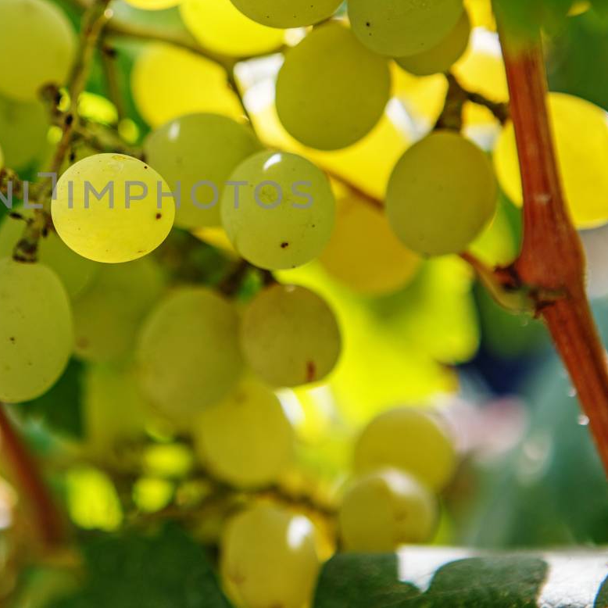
The scene depth at the translucent grape located at 580,161 is 203 mm.
The small unripe grape located at 15,330 appears at a camera distance of 181 mm.
The segment joining the grape stem located at 574,317 and the small unripe grape located at 15,330 has a length of 68 mm.
From the look of it, pixel 602,155 is 202 mm from the camera.
From the look of it, the grape stem located at 574,317 is 185 mm from the camera.
The direct distance between pixel 41,319 and the translucent grape located at 580,161 works out to 76 mm.
The image puts pixel 341,114 at a depth of 188 mm.
